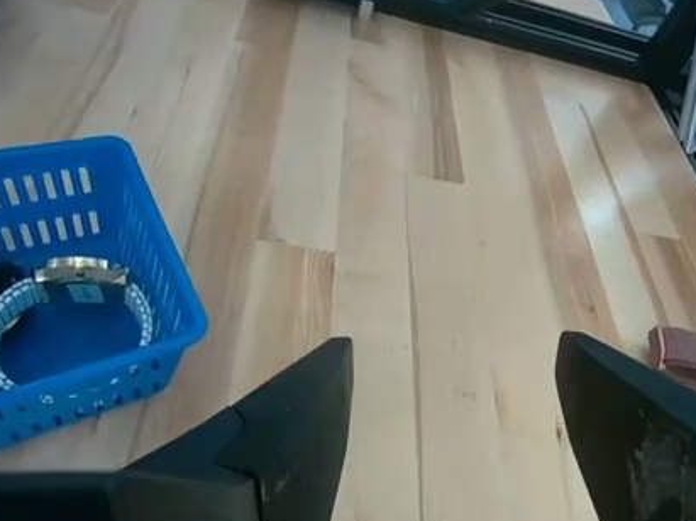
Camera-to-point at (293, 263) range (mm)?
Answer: Roughly 307 mm
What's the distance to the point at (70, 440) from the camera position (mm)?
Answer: Roughly 230 mm
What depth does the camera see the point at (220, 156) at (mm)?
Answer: Roughly 348 mm
